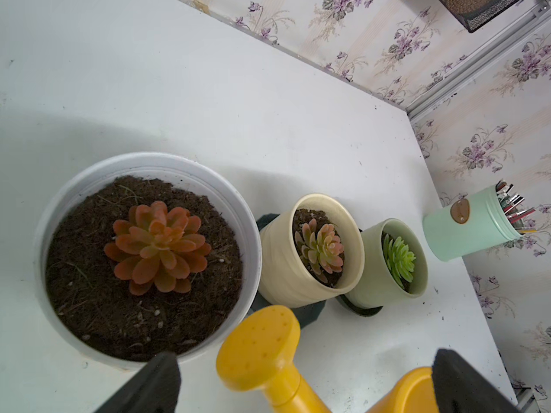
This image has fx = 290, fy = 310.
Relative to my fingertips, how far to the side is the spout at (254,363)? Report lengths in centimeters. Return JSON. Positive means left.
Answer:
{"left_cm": 2.4}
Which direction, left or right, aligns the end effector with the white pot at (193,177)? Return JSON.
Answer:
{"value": "left"}
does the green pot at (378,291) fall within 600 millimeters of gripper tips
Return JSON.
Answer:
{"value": true}
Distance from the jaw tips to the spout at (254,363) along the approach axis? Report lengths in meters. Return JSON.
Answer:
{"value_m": 0.022}
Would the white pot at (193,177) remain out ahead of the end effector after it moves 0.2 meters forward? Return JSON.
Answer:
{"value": false}
